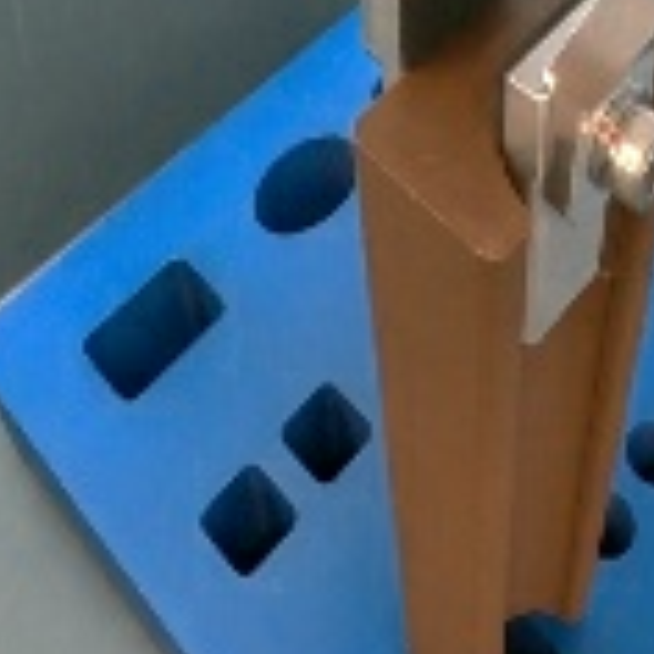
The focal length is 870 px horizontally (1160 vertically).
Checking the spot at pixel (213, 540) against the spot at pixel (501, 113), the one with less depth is the spot at pixel (501, 113).
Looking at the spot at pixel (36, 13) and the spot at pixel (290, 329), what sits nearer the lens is the spot at pixel (290, 329).
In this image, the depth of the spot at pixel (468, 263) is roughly 118 mm.
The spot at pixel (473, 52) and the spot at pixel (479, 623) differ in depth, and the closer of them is the spot at pixel (473, 52).
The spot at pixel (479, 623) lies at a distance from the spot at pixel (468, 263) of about 78 mm.
